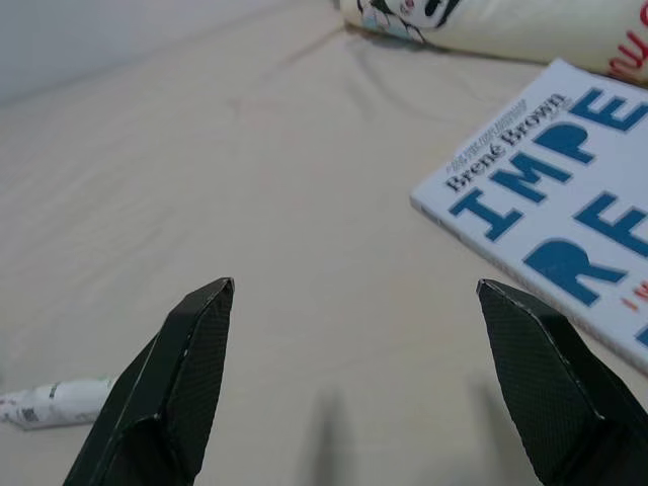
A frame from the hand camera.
depth from camera for the spot at (98, 70)
A rough figure will do. Reply in plain English.
Estimated at 90 cm.
Range to the spot at (582, 127)? A rough figure will do. Reply in plain English.
Looks like 27 cm.
The spot at (82, 347) and the spot at (582, 127): distance? A rough figure will do. Reply in plain English.
They're about 37 cm apart.
Depth order question: does the spot at (338, 97) come after the spot at (82, 347) going away from the camera? True or false?
true
